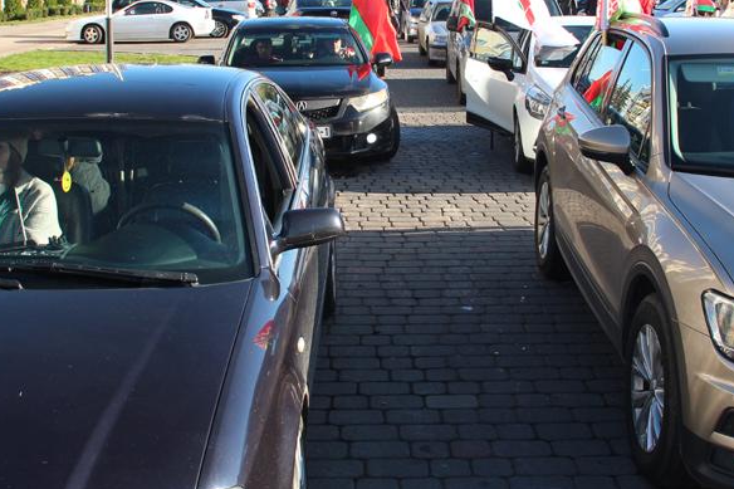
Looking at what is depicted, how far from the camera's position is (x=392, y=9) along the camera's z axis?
2854 centimetres

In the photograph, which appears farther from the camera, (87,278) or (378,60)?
(378,60)

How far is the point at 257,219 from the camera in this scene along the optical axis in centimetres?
360

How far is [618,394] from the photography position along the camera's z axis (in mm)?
5064

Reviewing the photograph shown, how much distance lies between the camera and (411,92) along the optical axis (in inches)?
730

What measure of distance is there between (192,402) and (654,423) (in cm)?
207

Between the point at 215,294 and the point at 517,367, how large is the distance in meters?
2.51

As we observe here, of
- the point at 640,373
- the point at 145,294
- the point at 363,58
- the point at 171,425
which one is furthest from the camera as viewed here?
the point at 363,58

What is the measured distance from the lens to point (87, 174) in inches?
152

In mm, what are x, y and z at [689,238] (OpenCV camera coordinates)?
(1249, -24, 3776)

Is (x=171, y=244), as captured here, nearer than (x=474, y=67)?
Yes

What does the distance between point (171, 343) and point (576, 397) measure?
2640 millimetres

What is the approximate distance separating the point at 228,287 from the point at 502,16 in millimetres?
9028

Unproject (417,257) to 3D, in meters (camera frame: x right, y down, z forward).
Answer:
(0.39, 0.09, 7.49)

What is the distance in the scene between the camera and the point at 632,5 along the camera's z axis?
39.0 feet

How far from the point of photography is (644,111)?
4924 mm

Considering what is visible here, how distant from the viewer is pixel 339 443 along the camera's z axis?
177 inches

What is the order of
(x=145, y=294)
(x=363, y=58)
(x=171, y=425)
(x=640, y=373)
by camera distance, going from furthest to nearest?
(x=363, y=58)
(x=640, y=373)
(x=145, y=294)
(x=171, y=425)

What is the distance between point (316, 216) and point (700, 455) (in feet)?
5.41

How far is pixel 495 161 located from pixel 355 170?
1.74m

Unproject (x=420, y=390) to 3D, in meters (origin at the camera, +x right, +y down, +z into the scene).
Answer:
(0.27, 0.74, 5.06)

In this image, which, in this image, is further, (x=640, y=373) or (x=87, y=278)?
(x=640, y=373)

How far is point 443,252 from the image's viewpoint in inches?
299
